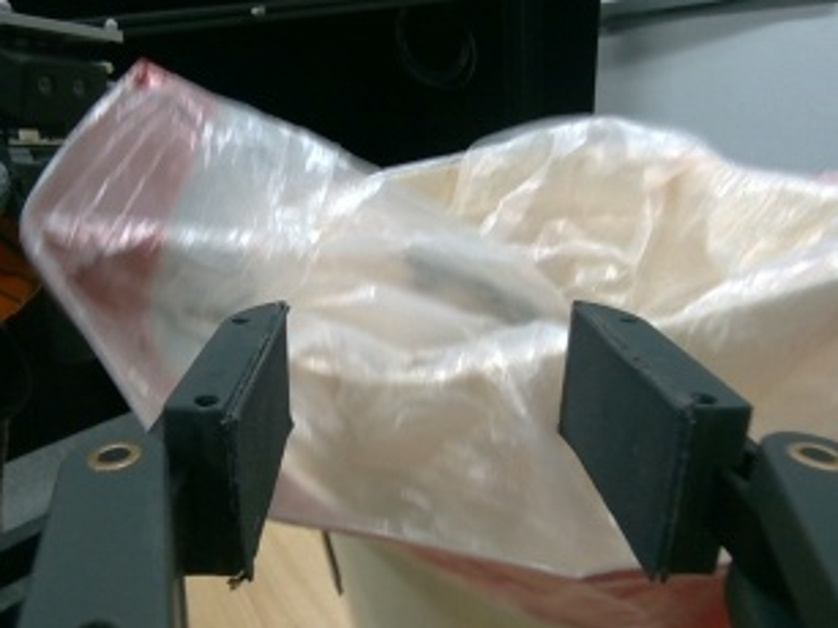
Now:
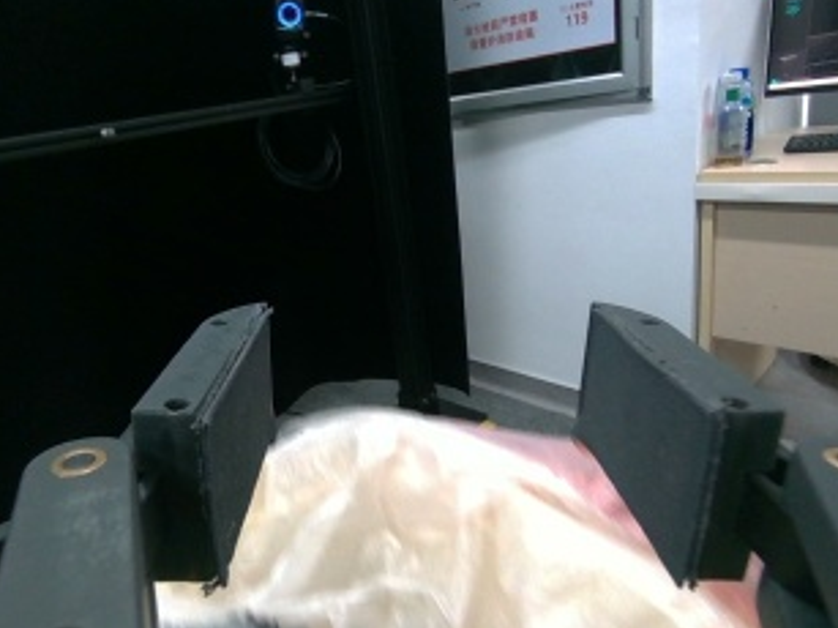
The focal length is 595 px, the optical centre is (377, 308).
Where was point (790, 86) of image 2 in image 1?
out of view
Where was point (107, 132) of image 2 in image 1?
[258, 11]
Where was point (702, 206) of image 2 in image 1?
out of view
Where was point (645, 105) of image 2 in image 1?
[830, 6]
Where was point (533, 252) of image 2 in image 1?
hidden
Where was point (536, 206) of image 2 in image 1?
[679, 122]
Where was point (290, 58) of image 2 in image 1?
out of view
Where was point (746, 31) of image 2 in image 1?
out of view
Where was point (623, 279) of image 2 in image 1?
hidden
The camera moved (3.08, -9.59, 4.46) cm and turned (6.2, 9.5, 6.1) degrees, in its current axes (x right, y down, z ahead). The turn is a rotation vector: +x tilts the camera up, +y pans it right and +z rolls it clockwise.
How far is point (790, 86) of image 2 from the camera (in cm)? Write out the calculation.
Same point in image 1: out of view, so can't triangulate
Depth by eye: about 149.3 cm
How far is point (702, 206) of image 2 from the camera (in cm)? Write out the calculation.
Same point in image 1: out of view, so can't triangulate
Depth by eye: about 137.1 cm
